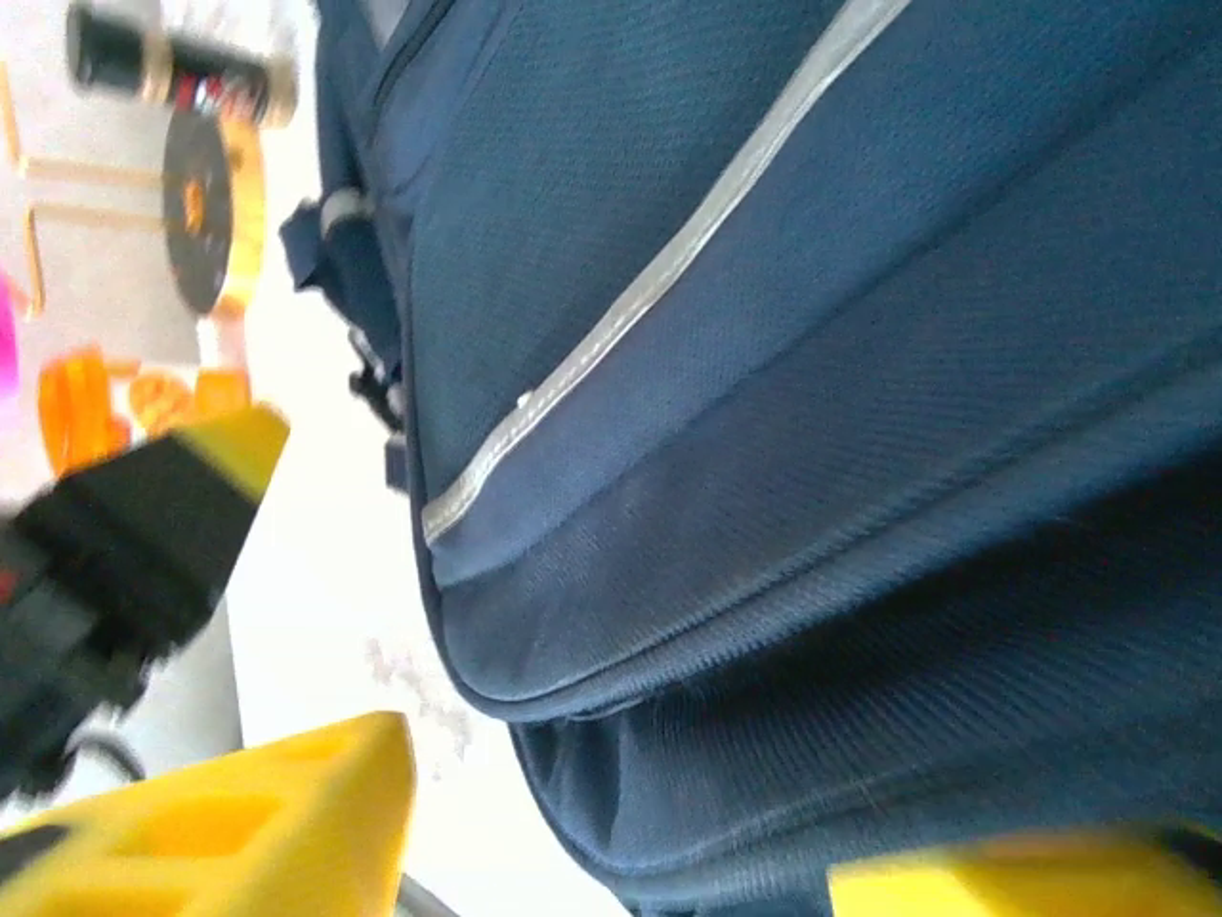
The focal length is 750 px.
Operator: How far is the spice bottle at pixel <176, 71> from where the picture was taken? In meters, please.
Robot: Approx. 0.395 meters.
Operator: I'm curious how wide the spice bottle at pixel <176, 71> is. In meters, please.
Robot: Approx. 0.035 meters.
